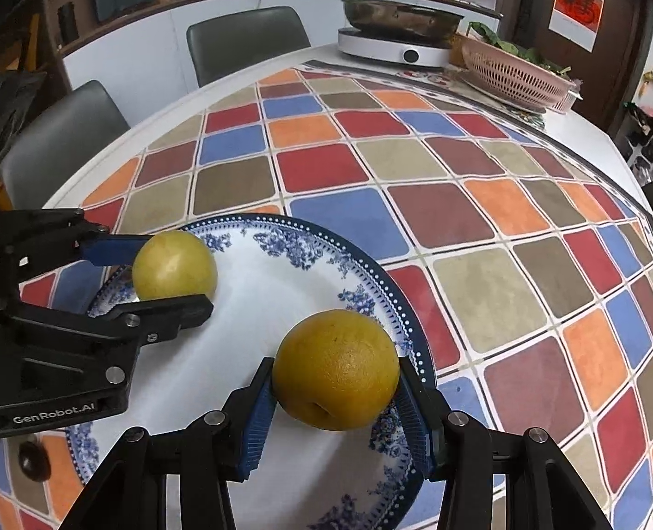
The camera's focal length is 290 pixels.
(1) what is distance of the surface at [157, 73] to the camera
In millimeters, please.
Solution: Along the camera's viewing axis, the surface at [157, 73] is 670 millimeters out.
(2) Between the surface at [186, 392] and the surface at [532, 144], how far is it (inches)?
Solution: Measured in 3D, the distance from the surface at [532, 144] to the surface at [186, 392] is 18.5 inches.
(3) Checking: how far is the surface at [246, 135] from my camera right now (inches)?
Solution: From where the picture was taken, the surface at [246, 135] is about 11.0 inches away.
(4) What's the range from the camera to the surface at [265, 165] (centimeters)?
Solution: Measured from the camera, the surface at [265, 165] is 24.1 centimeters away.
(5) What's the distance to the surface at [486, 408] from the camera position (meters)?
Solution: In this image, the depth of the surface at [486, 408] is roughly 0.120 meters.
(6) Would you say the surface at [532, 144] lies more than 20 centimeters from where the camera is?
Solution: yes
